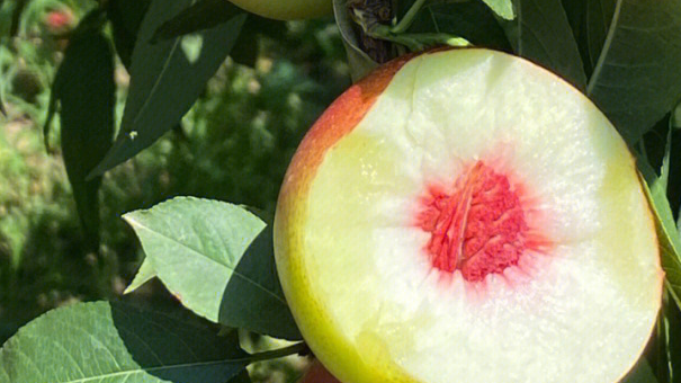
Depth of the peach tree leaf at x=100, y=368 from the viewer? -> 22.1 inches
How far from the camera would you say the red pit cavity at x=475, y=224 is? -> 19.6 inches
How far away does the point at x=565, y=261 sit from the point where this was shot? -> 19.6 inches
How far from the camera would you say the point at x=508, y=99 is? -> 19.7 inches
Range to the point at x=334, y=256? -> 19.3 inches
How far is the peach tree leaf at x=100, y=368 away from the red pit cavity at x=475, y=224? -> 4.0 inches
For this image, determine the depth of the point at x=651, y=261. -> 19.7 inches
